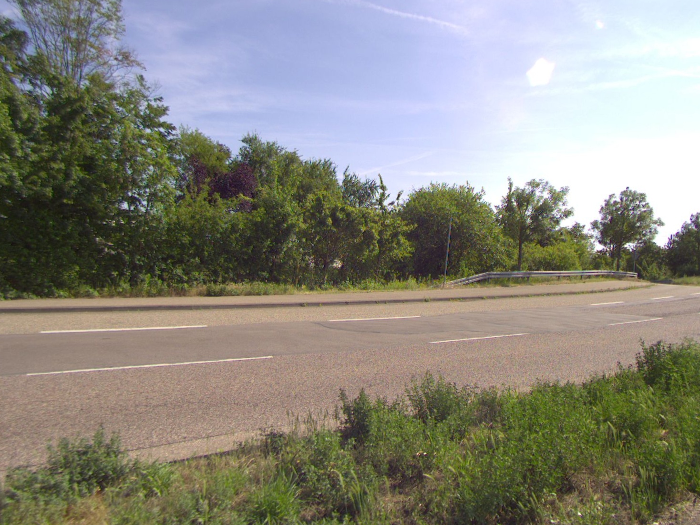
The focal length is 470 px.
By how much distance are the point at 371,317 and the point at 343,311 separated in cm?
156

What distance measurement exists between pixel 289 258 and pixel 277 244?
2.94ft

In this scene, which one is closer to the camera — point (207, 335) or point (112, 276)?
point (207, 335)

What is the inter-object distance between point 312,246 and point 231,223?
19.4ft

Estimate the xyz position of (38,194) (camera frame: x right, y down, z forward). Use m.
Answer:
(-8.84, -1.85, 13.36)

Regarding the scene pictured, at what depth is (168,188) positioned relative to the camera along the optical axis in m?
15.6

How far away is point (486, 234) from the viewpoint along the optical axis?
31.0 metres

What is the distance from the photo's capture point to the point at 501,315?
1229 centimetres

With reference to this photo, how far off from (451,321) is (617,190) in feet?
134

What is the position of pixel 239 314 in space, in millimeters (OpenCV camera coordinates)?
(-2721, 1246, 11562)

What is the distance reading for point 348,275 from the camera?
2606 cm

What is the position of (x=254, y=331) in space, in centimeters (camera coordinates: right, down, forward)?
(-179, 125, 877)

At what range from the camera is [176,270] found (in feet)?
53.4

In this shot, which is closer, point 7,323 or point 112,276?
point 7,323

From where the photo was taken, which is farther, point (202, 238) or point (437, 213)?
point (437, 213)

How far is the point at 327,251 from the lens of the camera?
22.2 meters

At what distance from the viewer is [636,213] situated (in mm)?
41701

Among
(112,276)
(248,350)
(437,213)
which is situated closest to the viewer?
(248,350)

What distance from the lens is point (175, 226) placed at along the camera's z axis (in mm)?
16765

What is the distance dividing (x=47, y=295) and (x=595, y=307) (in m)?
17.2

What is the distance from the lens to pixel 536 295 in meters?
20.5

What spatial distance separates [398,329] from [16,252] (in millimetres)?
11770

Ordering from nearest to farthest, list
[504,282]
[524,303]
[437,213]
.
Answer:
[524,303]
[504,282]
[437,213]
